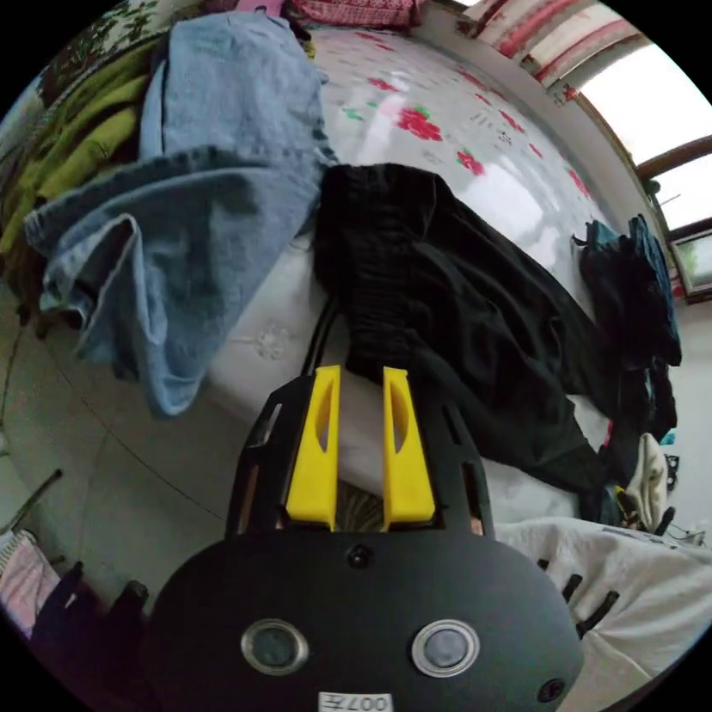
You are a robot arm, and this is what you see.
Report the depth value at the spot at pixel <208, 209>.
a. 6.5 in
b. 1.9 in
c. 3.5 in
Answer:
a
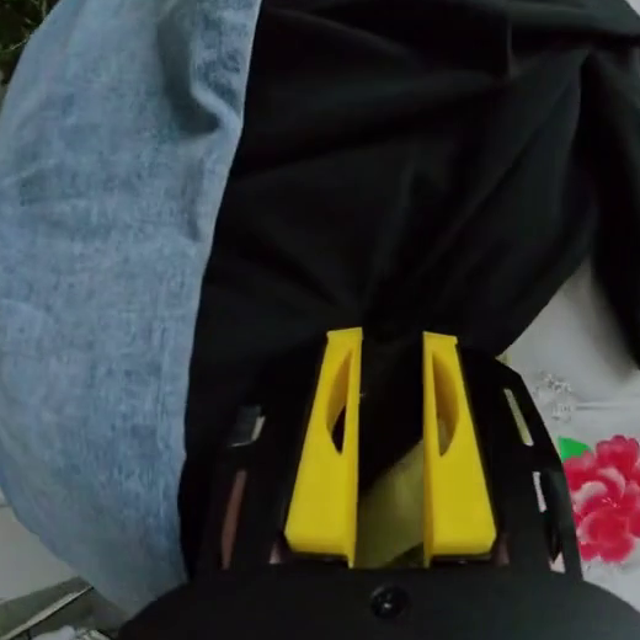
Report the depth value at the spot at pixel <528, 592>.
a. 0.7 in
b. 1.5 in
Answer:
b
